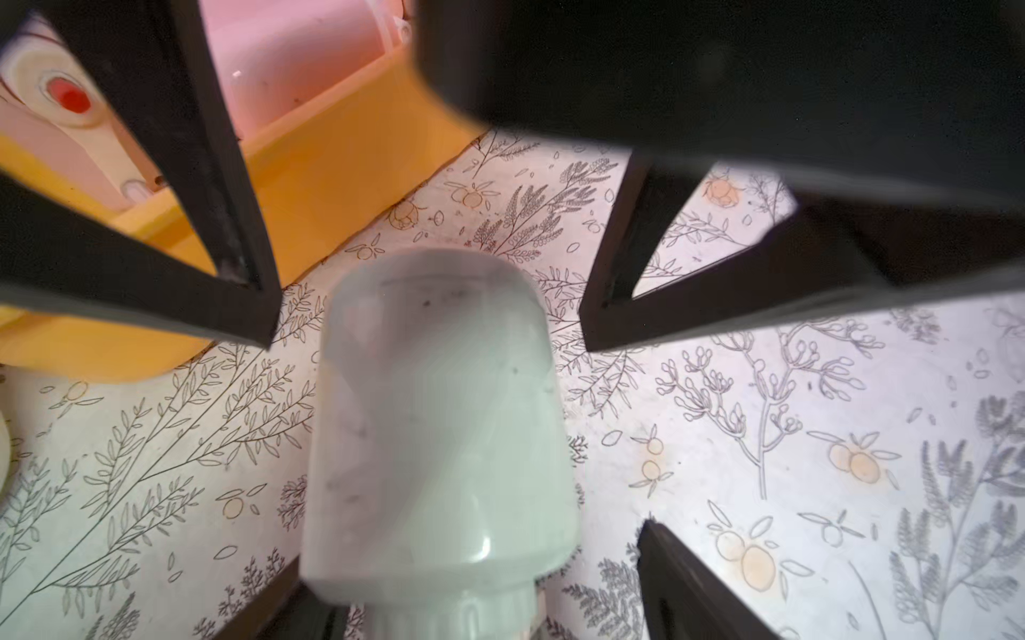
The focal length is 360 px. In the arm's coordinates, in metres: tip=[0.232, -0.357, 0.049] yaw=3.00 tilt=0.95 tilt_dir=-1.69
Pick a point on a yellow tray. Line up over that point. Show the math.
Yellow tray: at (336, 161)
Where the gripper would land: (502, 532)
Offset right in the image ≈ -0.057 m
Offset up in the image ≈ 0.112 m
Image right, in the arm's axes = (cos(yaw), sin(yaw)) = (cos(3.00), sin(3.00)) = (-0.990, 0.141)
Image up, in the arm's axes = (-sin(yaw), cos(yaw)) = (-0.141, -0.990)
Move = offset right * image right + offset up * image up = -0.057 * (-0.990, 0.141) + 0.112 * (-0.141, -0.990) = (0.041, -0.119) m
Goal = tip + move = (0.232, -0.357) + (0.041, -0.119) = (0.273, -0.476) m
Distance to move = sqrt(0.041^2 + (-0.119)^2) = 0.126 m
Lined up before the move (within 0.02 m)? 0.126 >= 0.02, so no
